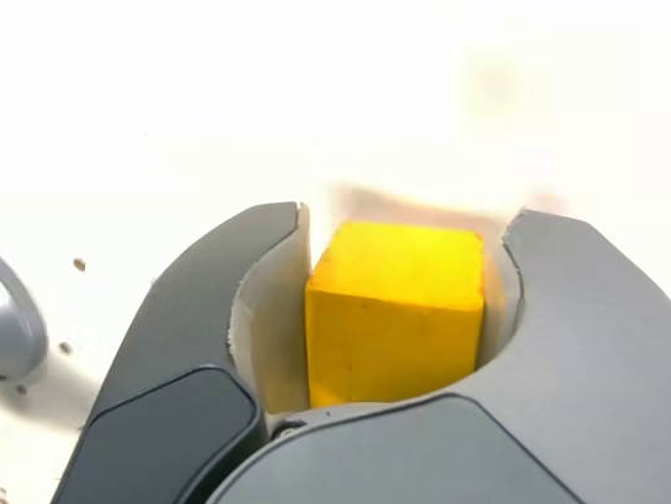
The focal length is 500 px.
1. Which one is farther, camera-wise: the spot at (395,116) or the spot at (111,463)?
The spot at (395,116)
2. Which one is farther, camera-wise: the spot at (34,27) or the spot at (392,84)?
The spot at (34,27)
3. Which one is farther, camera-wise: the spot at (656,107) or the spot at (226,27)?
The spot at (226,27)
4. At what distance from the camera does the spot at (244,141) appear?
18.6 centimeters
